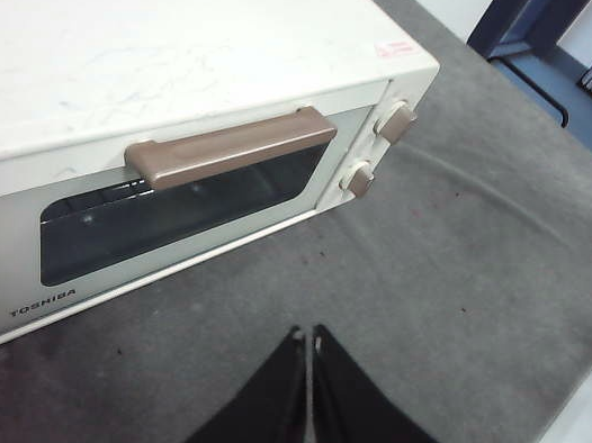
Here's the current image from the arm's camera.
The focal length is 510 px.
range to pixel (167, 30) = 31.7 cm.
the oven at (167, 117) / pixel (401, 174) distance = 44.3 cm.
